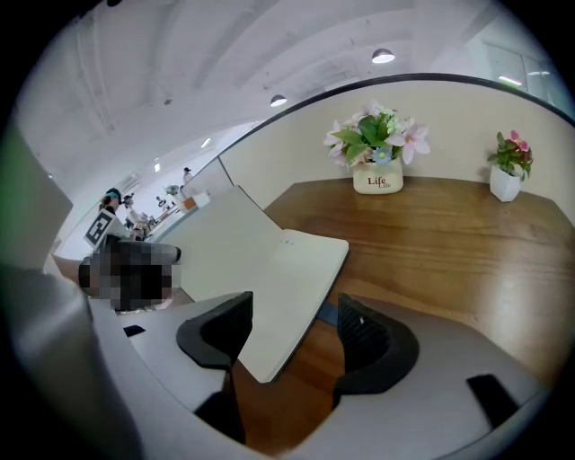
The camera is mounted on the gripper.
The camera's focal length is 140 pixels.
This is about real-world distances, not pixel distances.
Point (237, 159) and point (287, 280): distance?

~702mm

Please tell me the depth of point (276, 241) as seen from the camera.

~258mm

How far does point (349, 149) lie from the point of view of this shot?

~212mm

Given 100mm, is point (355, 208) nearer the camera than that?

no

If I'm looking through this camera, how far away is point (235, 305)?

~71mm

Next: point (287, 280) or point (237, 159), which is closer to the camera?

point (287, 280)

Point (314, 301) and point (355, 208): distance?

~210mm

